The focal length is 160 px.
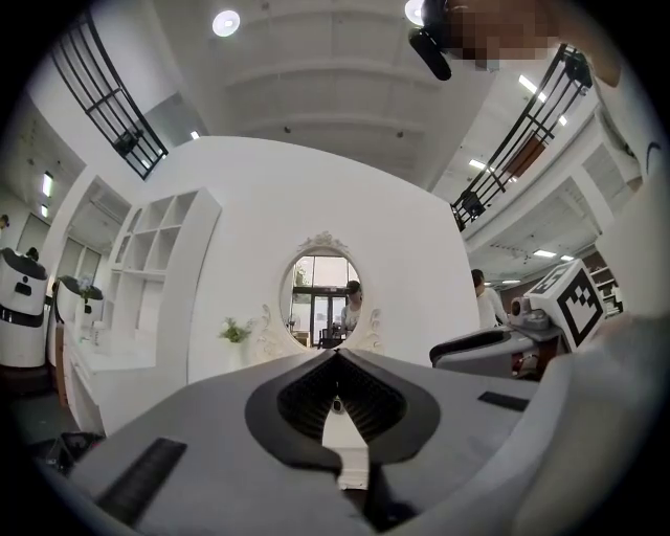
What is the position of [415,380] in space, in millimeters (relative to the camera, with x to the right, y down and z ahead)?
(35, 50, 57)

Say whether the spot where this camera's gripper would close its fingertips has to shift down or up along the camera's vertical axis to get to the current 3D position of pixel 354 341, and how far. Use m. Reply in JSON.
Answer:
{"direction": "down", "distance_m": 0.326}

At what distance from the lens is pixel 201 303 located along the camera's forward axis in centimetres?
85.0

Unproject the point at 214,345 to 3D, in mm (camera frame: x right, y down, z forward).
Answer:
(-737, 474, 761)

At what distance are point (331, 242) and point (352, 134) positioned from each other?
475.6 cm

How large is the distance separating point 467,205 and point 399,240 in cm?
363.7

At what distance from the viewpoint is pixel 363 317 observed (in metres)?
0.805

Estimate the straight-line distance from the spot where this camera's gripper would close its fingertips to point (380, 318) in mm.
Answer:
769

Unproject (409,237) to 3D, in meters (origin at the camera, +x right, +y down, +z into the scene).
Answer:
(0.508, -0.212, 1.016)

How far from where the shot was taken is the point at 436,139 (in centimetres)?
339.7

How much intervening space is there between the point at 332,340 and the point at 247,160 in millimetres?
1883

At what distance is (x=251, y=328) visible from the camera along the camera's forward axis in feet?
2.578

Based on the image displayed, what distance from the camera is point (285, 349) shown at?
0.743 metres

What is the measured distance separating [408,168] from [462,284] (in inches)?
215.47

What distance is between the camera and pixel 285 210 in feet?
3.564

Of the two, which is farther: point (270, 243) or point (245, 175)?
point (245, 175)

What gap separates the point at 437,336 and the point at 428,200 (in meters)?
1.067

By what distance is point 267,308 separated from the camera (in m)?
0.807

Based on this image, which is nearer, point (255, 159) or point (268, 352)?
point (268, 352)

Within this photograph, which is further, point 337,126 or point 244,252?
point 337,126

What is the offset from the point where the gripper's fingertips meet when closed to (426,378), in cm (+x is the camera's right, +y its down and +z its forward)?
(3.3, -0.3, -5.3)

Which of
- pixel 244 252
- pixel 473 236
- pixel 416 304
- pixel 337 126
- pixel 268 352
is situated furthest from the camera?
pixel 337 126

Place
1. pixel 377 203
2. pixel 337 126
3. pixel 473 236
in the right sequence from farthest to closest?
pixel 337 126 > pixel 473 236 > pixel 377 203

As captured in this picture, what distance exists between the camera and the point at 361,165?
4.250 feet

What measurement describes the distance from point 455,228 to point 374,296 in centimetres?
92.8

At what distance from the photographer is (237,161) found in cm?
137.3

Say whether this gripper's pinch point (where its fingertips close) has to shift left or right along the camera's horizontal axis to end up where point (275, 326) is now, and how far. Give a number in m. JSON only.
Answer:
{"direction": "left", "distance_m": 0.323}
